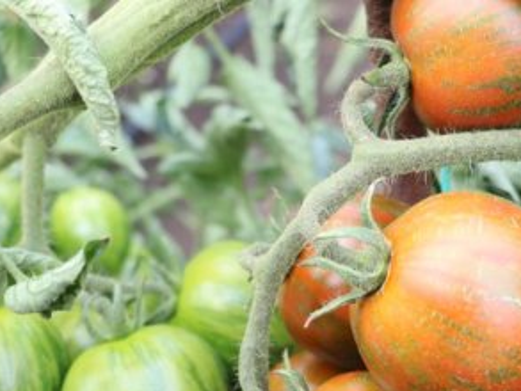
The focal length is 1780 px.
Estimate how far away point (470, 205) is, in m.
0.438
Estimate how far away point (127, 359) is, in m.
0.507
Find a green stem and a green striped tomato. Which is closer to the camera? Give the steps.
Green stem: at (34, 192), depth ~ 52.4 cm
Green striped tomato: at (475, 313), depth ~ 42.7 cm
Compare the depths: 42.7 < 52.4
Closer to the camera: green striped tomato
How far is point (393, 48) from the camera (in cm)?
46.5
